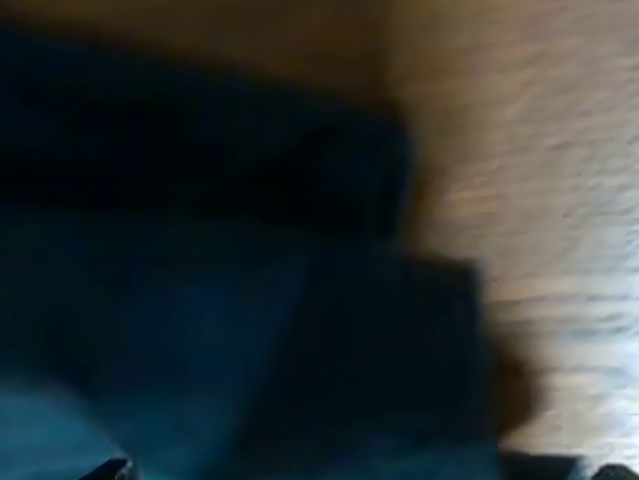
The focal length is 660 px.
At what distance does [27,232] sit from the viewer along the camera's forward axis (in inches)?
5.82

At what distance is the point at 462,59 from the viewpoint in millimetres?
120

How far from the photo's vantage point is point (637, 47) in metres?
0.112

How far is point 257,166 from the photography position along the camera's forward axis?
134 mm

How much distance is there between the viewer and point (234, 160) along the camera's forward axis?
0.134 m

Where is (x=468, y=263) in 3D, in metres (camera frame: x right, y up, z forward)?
(0.032, -0.005, 0.138)

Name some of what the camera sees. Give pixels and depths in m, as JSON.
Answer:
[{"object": "navy cloth", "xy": [27, 299], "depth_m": 0.152}]

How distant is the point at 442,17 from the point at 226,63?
0.043 m

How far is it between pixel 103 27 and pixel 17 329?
0.071 metres

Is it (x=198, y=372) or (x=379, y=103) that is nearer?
(x=379, y=103)

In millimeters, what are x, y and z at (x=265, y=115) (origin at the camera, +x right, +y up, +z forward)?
(-10, 24, 130)

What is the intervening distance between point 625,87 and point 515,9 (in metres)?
0.025

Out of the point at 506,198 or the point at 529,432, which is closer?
the point at 506,198

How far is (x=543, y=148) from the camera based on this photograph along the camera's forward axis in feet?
0.404

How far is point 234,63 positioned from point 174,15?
15mm

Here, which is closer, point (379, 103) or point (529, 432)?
point (379, 103)

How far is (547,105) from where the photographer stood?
0.120m

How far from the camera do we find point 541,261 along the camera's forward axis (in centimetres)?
13.3
